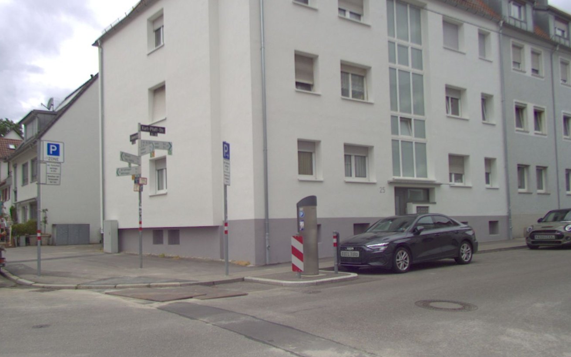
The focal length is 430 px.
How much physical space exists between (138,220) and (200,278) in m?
7.26

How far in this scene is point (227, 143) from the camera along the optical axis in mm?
13688

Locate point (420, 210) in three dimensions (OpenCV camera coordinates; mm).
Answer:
(5062, 1217, 17351)

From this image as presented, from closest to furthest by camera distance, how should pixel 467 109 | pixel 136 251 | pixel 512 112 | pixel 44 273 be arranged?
pixel 44 273 → pixel 136 251 → pixel 467 109 → pixel 512 112

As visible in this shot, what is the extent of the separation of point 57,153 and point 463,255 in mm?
11602

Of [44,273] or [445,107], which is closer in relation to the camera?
[44,273]

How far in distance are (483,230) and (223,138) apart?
1229 cm

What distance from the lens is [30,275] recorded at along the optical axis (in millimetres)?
12291

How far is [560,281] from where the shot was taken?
906 cm

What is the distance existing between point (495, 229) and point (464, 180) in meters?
2.82

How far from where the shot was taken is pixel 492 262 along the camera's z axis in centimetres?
1314

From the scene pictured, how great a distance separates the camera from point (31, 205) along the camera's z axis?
25.4m

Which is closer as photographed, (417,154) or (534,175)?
(417,154)

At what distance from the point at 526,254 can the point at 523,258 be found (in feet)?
5.80

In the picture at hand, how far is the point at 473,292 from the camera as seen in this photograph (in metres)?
8.07

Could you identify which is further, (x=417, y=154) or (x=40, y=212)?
(x=40, y=212)

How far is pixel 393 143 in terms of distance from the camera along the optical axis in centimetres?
1704

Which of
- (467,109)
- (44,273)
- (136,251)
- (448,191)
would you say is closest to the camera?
(44,273)

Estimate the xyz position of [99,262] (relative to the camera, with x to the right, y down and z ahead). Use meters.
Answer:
(-7.07, 3.09, 15.56)

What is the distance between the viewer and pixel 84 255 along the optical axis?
20.0 meters

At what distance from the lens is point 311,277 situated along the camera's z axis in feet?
31.6

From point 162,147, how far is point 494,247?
12696 millimetres

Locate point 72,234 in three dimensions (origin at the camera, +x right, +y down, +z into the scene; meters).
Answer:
(-12.86, 3.28, 24.74)
